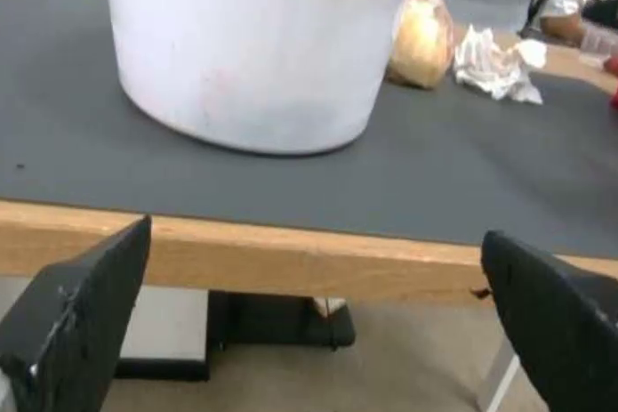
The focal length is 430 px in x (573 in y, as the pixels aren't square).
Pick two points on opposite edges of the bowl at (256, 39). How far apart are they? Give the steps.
Real size ≈ 17.1 cm
Opposite edges: (114, 39), (391, 39)
Size in the image = 391 − 114 = 277 px
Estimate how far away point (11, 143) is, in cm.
22.7
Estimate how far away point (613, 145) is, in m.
0.409
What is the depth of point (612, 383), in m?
0.079
